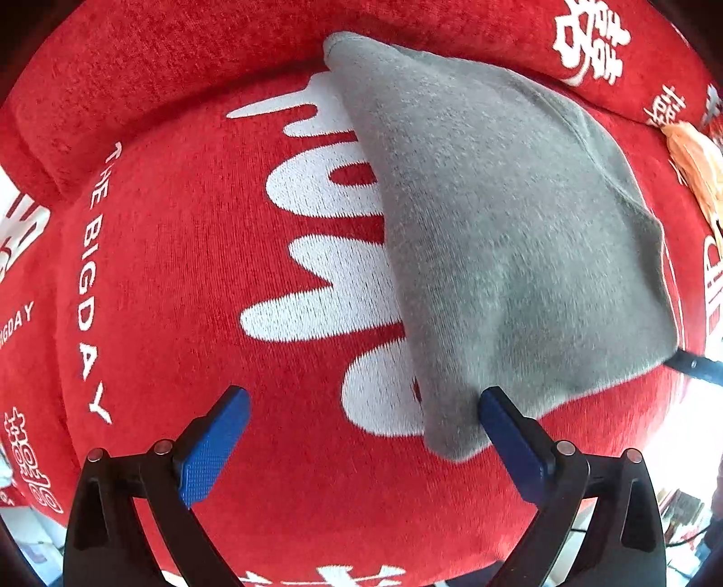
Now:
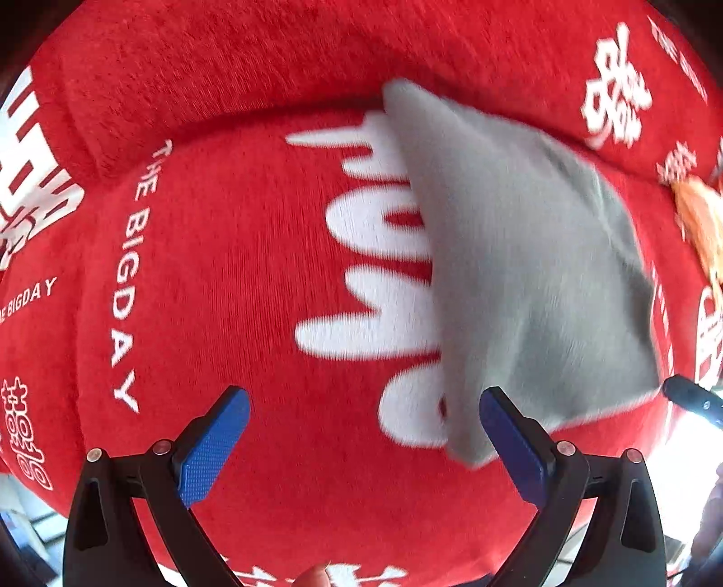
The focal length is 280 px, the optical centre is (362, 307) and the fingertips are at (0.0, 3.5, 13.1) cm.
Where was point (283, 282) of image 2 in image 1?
[224, 267]
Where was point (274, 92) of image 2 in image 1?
[207, 71]
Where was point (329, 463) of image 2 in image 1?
[295, 462]
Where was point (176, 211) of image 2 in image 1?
[125, 212]
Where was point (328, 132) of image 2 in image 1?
[270, 101]
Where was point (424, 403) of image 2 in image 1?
[393, 386]
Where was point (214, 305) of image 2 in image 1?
[162, 303]
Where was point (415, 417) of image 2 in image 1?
[384, 404]
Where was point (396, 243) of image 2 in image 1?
[345, 203]
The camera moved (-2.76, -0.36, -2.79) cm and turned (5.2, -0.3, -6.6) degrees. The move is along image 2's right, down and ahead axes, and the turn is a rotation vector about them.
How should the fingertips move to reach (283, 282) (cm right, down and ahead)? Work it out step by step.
Match in image 1: (224, 267)
Lens distortion: too large to triangulate
Depth by eye: about 19.1 cm
Right of the camera: about -5.6 cm
Down from the camera: about -1.8 cm
From the fingertips = (right, down, depth) - fingertips = (-5.6, -1.8, 19.1) - (0.0, 3.5, 13.1) = (-5.6, -5.3, 6.0) cm
Between the fingers? no
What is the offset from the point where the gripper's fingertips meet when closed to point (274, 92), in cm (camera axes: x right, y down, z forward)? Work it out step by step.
Match in image 1: (207, 71)
Lens distortion: too large to triangulate
Depth by eye: about 19.9 cm
Right of the camera: about -8.5 cm
Down from the camera: about -20.6 cm
From the fingertips = (right, down, depth) - fingertips = (-8.5, -20.6, 19.9) - (0.0, 3.5, 13.1) = (-8.5, -24.1, 6.8) cm
Between the fingers? no
